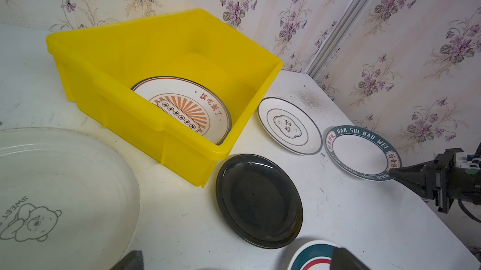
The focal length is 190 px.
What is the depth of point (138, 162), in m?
0.28
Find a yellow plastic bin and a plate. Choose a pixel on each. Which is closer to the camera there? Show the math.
Yellow plastic bin: at (186, 45), depth ≈ 48.6 cm
Plate: at (182, 97), depth ≈ 37.6 cm
Depths: 37.6 < 48.6
Answer: plate
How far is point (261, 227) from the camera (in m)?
0.28
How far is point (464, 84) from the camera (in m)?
0.51
